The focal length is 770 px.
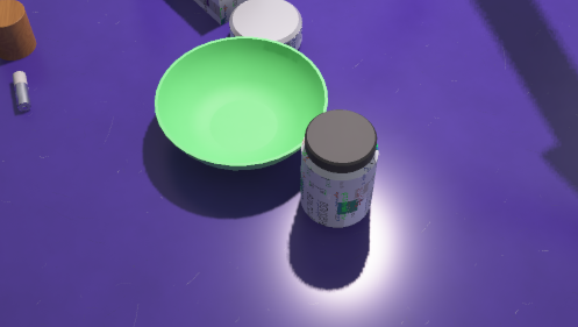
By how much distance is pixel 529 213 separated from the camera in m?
0.773

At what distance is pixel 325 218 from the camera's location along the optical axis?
747 millimetres

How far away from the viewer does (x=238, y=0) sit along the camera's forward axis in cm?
92.7

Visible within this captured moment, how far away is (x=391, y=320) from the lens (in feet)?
2.310

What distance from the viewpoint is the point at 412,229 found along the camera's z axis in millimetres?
762

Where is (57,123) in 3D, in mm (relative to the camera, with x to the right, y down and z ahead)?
(-251, -43, 844)

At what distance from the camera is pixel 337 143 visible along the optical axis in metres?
0.694

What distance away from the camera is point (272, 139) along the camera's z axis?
82.6 centimetres

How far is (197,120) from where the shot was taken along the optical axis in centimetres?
83.8

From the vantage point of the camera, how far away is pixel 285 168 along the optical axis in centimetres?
80.8
